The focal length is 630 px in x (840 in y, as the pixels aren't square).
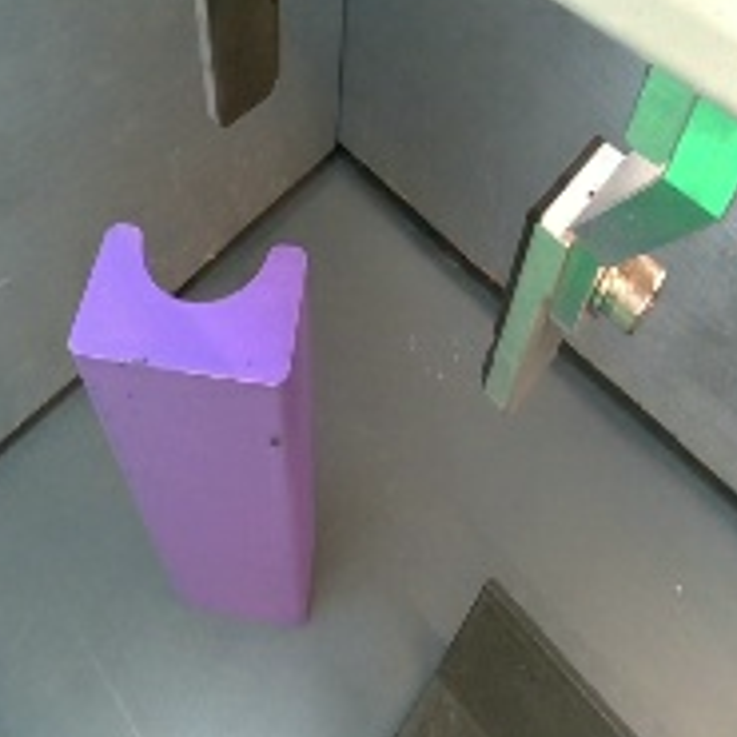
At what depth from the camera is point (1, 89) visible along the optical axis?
28.7 centimetres

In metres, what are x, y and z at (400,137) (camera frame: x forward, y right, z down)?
(0.380, 0.019, -0.106)

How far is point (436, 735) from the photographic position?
256 mm

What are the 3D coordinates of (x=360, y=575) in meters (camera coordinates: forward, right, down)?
(0.289, -0.004, 0.071)

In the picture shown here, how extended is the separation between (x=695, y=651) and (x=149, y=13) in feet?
1.16

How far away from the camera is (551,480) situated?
31.6 centimetres

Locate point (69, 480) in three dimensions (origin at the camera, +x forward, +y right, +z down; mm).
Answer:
(300, -148, 42)

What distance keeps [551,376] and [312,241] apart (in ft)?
0.49

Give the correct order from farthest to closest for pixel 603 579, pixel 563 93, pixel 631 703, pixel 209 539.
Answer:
pixel 563 93, pixel 603 579, pixel 631 703, pixel 209 539

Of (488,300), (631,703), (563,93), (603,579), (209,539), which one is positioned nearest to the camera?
(209,539)

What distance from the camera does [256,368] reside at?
6.19 inches

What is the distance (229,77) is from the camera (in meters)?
0.17

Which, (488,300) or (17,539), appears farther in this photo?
(488,300)

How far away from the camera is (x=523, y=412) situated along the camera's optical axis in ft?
1.09

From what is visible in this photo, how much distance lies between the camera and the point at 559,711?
0.24 meters

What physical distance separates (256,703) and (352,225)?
0.698 feet

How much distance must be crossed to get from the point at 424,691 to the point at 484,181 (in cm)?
20.6

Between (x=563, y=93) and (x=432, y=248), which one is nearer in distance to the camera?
(x=563, y=93)

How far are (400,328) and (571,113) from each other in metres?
0.12

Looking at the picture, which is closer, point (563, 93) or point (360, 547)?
point (360, 547)

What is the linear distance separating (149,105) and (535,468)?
0.25m

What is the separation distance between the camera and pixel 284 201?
0.39 m

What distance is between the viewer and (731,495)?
317 millimetres
